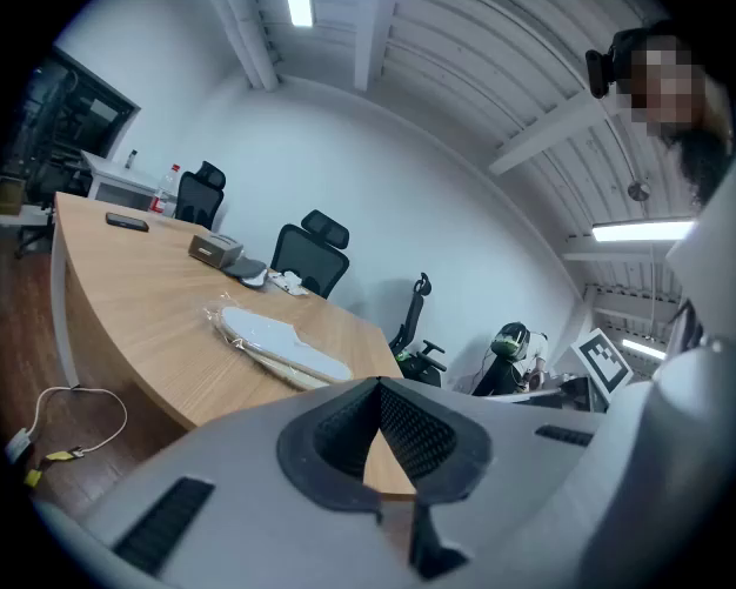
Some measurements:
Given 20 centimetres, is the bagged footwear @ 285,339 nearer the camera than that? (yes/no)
No
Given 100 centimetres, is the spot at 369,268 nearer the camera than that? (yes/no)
No
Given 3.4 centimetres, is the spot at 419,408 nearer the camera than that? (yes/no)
No
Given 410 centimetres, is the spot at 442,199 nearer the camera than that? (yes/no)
Yes
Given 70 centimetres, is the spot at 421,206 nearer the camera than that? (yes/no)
No
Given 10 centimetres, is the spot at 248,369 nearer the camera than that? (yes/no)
No
